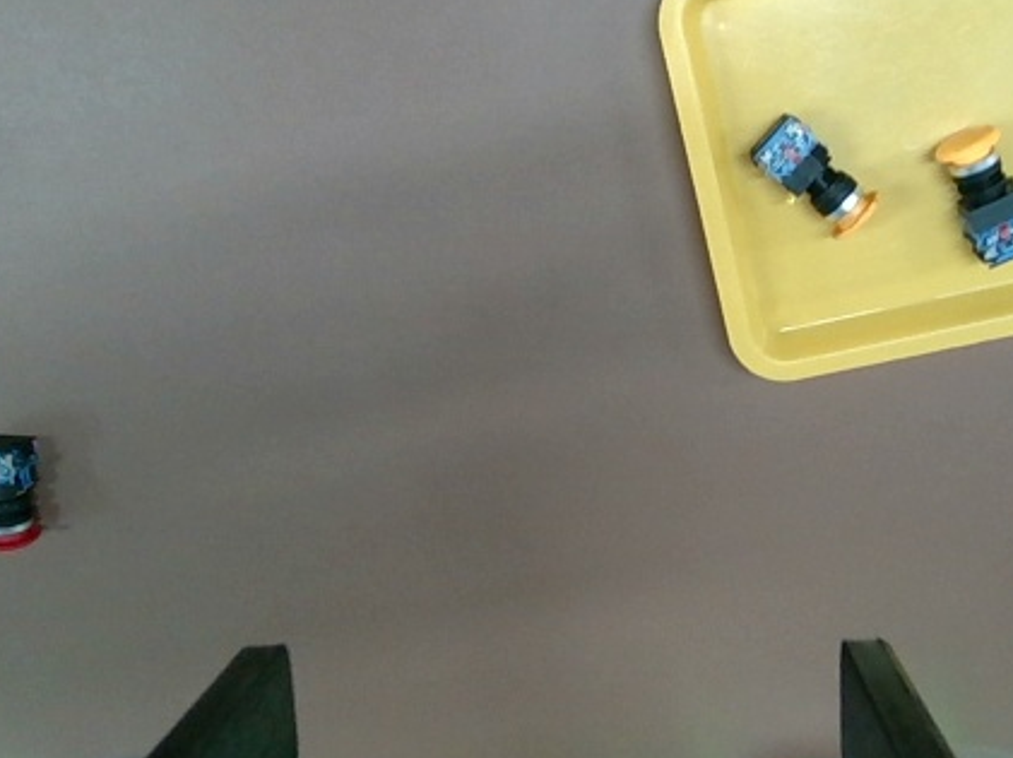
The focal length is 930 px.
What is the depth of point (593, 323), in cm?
62.3
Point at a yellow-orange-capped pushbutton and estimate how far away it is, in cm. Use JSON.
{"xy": [968, 147], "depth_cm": 54.8}
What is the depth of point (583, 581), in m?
0.687
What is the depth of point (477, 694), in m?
0.724
